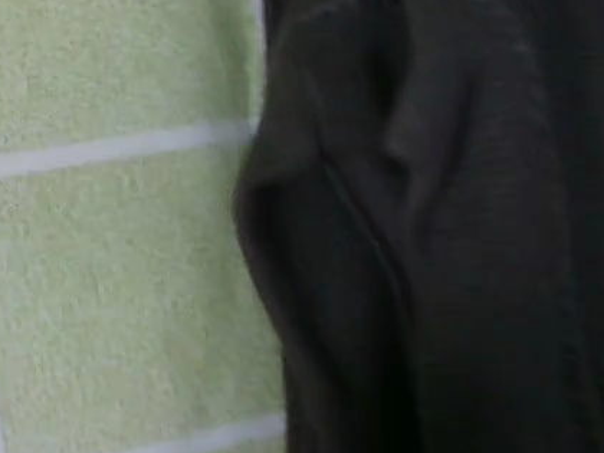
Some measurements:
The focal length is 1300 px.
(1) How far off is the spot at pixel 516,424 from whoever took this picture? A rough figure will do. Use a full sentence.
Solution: The spot at pixel 516,424 appears at a camera distance of 159 mm.
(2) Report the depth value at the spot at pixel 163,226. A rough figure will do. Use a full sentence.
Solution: Along the camera's viewing axis, the spot at pixel 163,226 is 166 mm out.
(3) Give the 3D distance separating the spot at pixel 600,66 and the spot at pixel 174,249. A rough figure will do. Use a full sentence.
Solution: The segment joining the spot at pixel 600,66 and the spot at pixel 174,249 has a length of 56 mm.
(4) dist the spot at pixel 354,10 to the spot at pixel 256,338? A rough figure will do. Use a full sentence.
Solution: The spot at pixel 354,10 and the spot at pixel 256,338 sit about 43 mm from each other.
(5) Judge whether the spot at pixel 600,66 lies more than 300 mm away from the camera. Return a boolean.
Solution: false
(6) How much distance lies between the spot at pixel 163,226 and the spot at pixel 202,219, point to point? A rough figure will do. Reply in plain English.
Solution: Straight-line distance, the spot at pixel 163,226 to the spot at pixel 202,219: 5 mm.
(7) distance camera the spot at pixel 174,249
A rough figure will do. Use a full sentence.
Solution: By my estimate, the spot at pixel 174,249 is 167 mm from the camera.
